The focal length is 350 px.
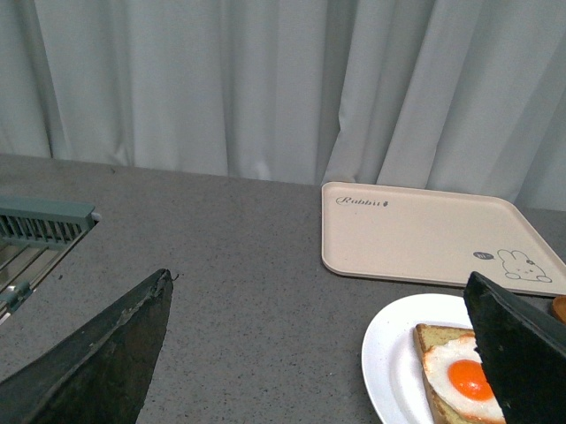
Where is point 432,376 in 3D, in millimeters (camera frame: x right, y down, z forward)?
(150, 160, 351)

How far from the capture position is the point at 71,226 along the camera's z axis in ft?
1.992

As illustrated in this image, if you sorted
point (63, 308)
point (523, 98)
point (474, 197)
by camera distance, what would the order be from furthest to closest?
point (474, 197) > point (523, 98) > point (63, 308)

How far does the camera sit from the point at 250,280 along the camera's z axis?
0.486 m

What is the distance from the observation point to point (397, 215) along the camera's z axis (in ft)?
2.141

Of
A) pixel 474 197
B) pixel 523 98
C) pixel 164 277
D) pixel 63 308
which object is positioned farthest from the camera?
pixel 474 197

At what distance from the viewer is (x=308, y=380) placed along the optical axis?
36.7cm

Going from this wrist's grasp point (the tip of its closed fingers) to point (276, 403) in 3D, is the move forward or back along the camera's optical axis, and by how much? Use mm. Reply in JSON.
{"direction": "forward", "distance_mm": 243}

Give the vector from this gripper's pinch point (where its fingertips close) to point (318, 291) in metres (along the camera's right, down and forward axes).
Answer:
(0.038, 0.082, 0.374)

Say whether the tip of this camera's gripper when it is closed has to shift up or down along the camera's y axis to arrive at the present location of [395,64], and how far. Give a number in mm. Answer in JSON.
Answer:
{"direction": "up", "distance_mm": 275}

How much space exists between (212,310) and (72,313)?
169 mm

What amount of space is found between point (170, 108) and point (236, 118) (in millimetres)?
129

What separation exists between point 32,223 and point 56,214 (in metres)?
0.067

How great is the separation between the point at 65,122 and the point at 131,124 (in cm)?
13.2

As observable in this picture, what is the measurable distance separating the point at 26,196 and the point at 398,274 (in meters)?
0.661

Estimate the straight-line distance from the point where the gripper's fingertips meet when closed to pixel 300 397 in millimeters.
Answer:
297

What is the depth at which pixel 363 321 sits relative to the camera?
0.437 meters

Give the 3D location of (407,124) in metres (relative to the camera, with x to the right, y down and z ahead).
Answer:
(0.220, -0.163, 0.621)

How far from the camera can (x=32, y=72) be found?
2.234ft

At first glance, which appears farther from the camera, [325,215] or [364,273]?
[325,215]

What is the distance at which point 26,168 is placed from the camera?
28.63 inches

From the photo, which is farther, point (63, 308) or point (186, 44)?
point (186, 44)

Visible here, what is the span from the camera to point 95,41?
2.044 feet

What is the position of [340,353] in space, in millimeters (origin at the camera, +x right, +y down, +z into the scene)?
(65, 154, 397)

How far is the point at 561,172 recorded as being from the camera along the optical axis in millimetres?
669

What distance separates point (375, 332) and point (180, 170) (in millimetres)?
537

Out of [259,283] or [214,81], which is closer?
[259,283]
